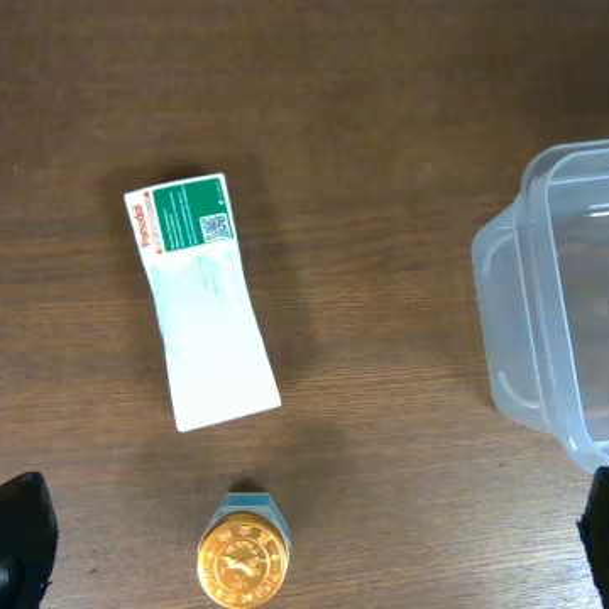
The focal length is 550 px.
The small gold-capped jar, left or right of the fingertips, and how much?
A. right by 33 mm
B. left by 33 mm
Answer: B
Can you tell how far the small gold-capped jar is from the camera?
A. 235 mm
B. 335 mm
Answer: A
